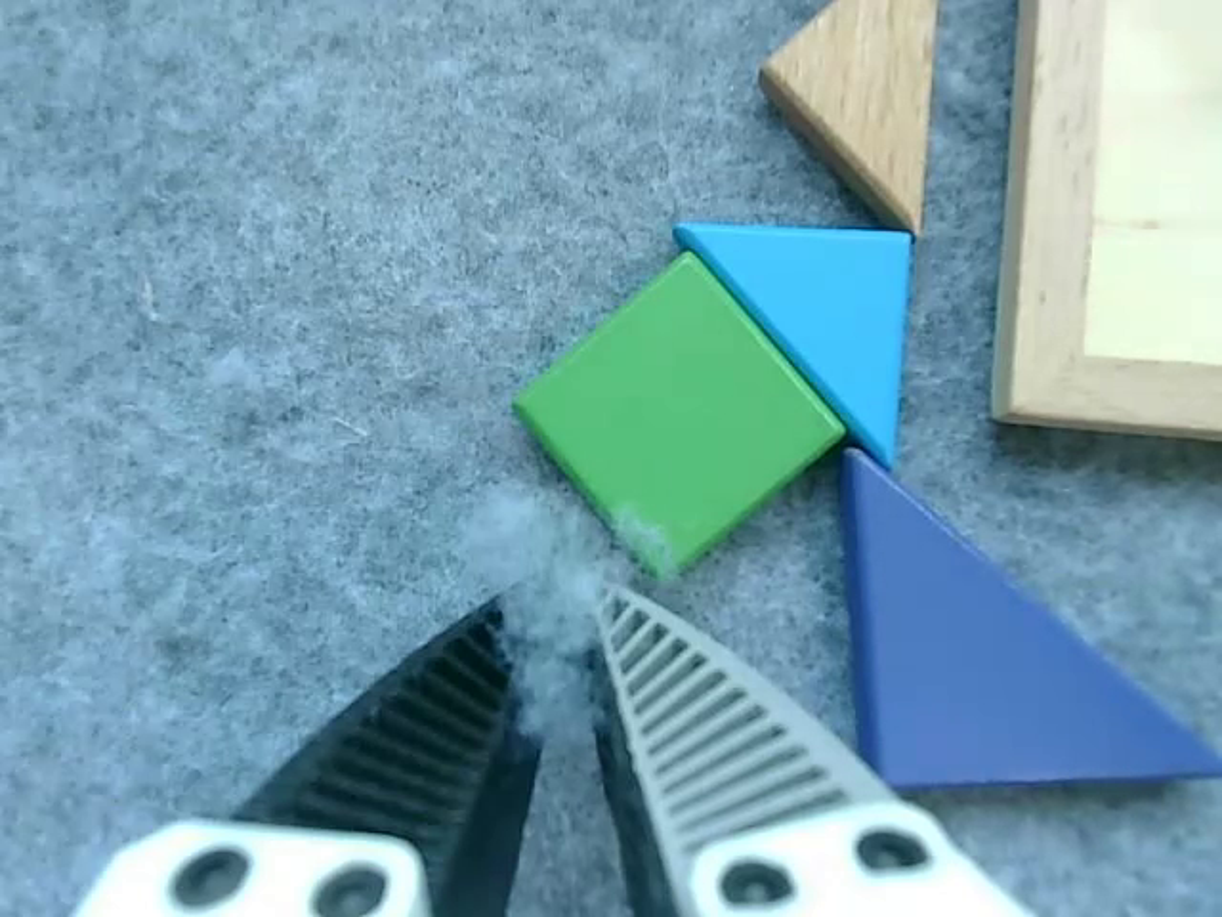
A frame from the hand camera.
Judging by the image, how wide do you think the green square seen at (673, 415) is?
=> about 34 mm
Camera distance of the green square seen at (673, 415)?
=> about 121 mm
